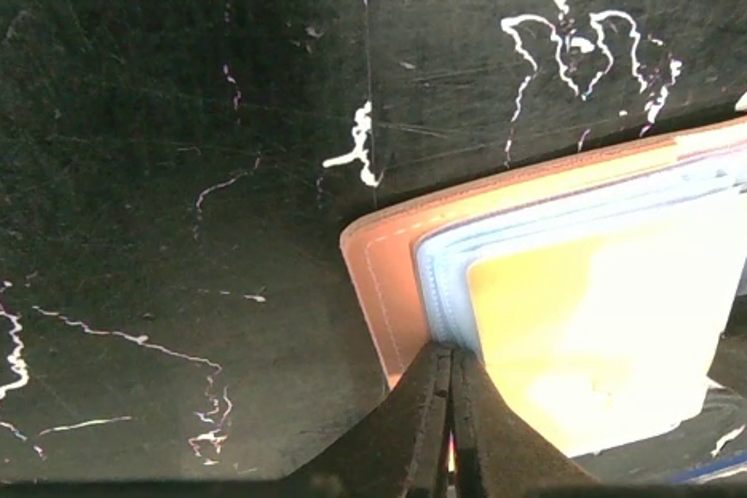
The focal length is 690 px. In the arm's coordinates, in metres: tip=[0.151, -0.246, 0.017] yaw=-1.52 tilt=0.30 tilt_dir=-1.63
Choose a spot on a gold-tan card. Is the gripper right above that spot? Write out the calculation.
Gold-tan card: pixel (594, 337)
Spot straight below the gripper: (441, 343)
Error right in the picture ≈ 0.030 m
Error up in the picture ≈ 0.005 m
Picture right, in the arm's axes = (cos(yaw), sin(yaw)) = (cos(-1.52), sin(-1.52)) = (0.051, -0.999)
Picture up, in the arm's axes = (-sin(yaw), cos(yaw)) = (0.999, 0.051)
Move = error right × picture right + error up × picture up = 0.030 × (0.051, -0.999) + 0.005 × (0.999, 0.051) = (0.007, -0.030) m
New position = tip + move = (0.151, -0.246) + (0.007, -0.030) = (0.158, -0.276) m
Distance to move = √(0.007² + (-0.030)²) = 0.031 m
Lined up (within 0.02 m)? 0.031 ≥ 0.02, so no
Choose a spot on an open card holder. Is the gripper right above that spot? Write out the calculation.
Open card holder: pixel (377, 273)
Spot straight below the gripper: (441, 343)
Error right in the picture ≈ -0.012 m
Error up in the picture ≈ 0.036 m
Picture right, in the arm's axes = (cos(yaw), sin(yaw)) = (cos(-1.52), sin(-1.52)) = (0.051, -0.999)
Picture up, in the arm's axes = (-sin(yaw), cos(yaw)) = (0.999, 0.051)
Move = error right × picture right + error up × picture up = -0.012 × (0.051, -0.999) + 0.036 × (0.999, 0.051) = (0.035, 0.014) m
New position = tip + move = (0.151, -0.246) + (0.035, 0.014) = (0.186, -0.232) m
Distance to move = √(0.035² + 0.014²) = 0.038 m
Lined up (within 0.02 m)? 0.038 ≥ 0.02, so no
